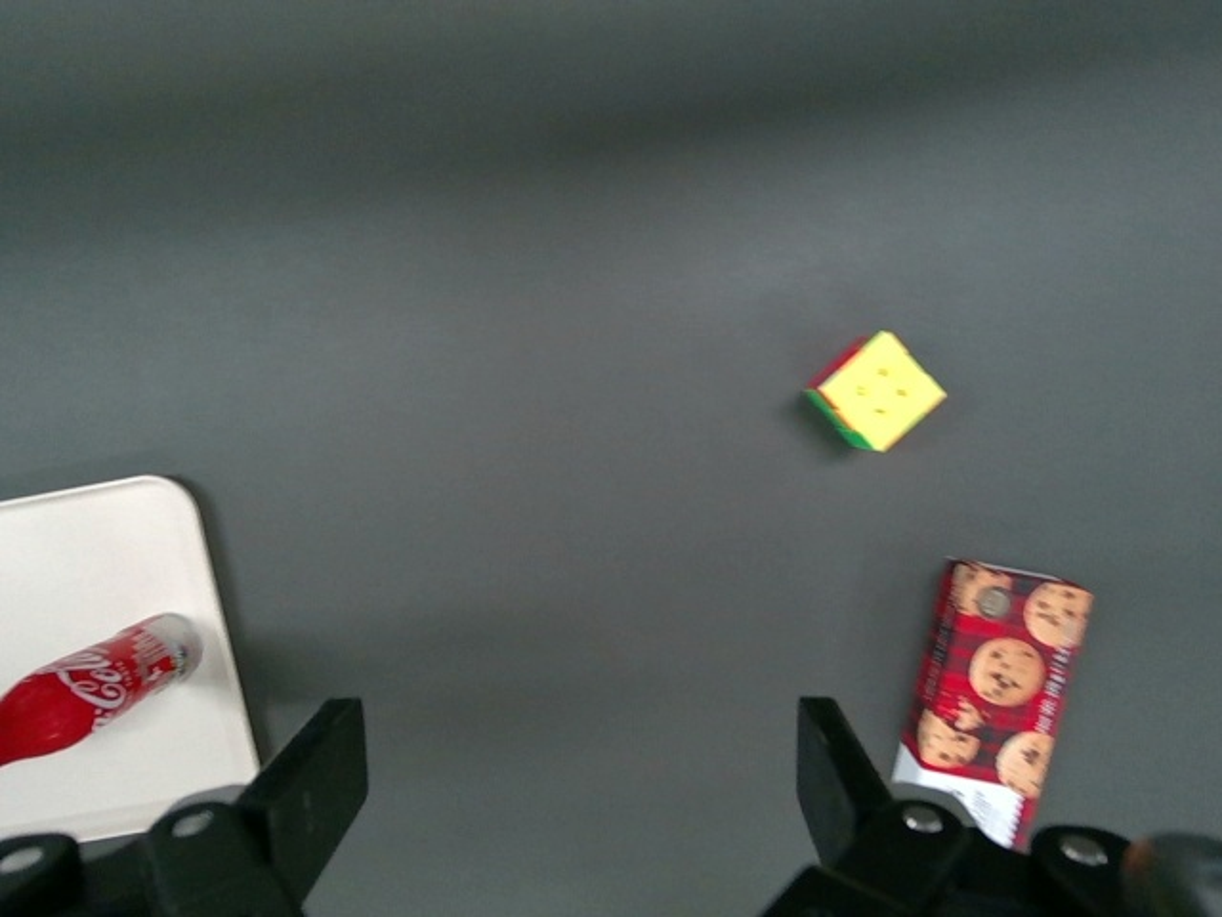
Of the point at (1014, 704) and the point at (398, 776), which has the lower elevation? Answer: The point at (398, 776).
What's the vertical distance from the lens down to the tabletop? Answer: 53.1 cm.
